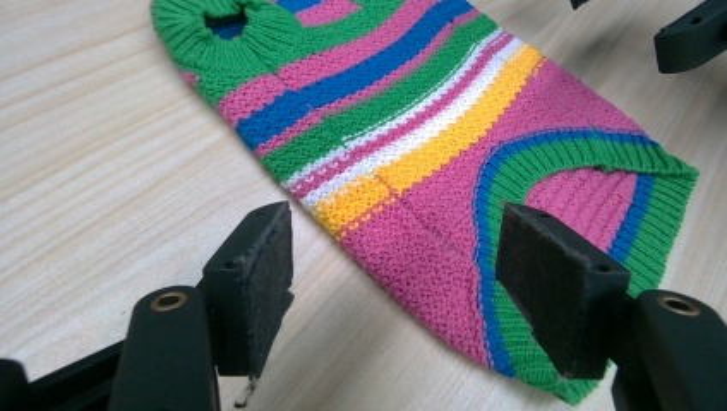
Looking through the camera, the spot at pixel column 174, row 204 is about 0.141 m away.
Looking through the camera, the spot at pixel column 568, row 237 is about 0.078 m away.
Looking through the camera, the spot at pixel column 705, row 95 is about 0.231 m away.
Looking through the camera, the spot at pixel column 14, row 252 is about 0.124 m away.
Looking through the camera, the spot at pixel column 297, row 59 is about 0.175 m away.
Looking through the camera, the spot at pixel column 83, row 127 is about 0.149 m away.
